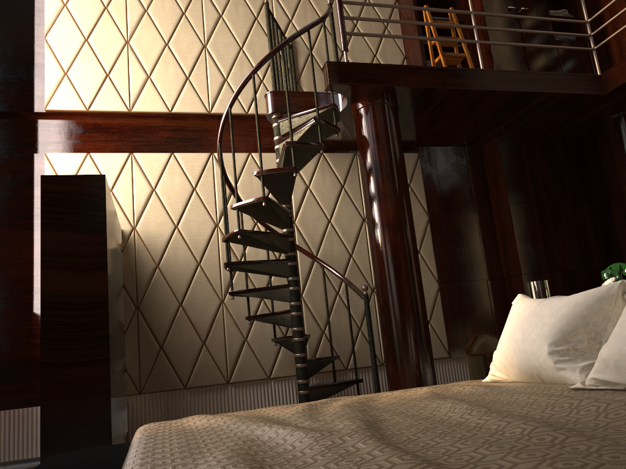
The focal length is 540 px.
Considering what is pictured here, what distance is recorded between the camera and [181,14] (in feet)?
14.7

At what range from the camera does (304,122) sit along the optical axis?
3752 millimetres

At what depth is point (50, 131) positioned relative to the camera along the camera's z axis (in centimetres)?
407

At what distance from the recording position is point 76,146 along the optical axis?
409cm

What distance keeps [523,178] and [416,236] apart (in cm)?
108

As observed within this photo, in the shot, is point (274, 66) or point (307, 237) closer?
point (274, 66)

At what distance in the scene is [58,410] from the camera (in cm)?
251

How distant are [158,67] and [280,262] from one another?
195 cm

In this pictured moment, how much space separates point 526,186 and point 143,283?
128 inches

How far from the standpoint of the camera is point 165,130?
4.30m

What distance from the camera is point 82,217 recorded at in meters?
2.73

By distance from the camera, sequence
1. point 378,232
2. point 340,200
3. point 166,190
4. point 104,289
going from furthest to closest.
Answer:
point 340,200, point 166,190, point 378,232, point 104,289

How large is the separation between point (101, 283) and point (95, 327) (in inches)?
8.5

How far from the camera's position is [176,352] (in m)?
3.85

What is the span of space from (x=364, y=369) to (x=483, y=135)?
2.23 metres

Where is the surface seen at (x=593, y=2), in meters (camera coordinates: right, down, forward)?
(2.64, -2.18, 5.10)

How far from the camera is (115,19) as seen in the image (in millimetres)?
4304

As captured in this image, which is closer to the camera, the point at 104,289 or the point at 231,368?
the point at 104,289

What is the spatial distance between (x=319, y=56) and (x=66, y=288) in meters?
3.03

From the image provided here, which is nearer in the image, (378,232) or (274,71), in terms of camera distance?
(378,232)

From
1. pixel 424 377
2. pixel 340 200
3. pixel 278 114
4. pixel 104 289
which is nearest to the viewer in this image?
pixel 104 289

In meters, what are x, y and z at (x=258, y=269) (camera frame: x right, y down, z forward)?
(-0.36, 0.23, 3.56)

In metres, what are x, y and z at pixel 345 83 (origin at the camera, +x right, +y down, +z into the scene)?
(0.21, -0.98, 3.50)
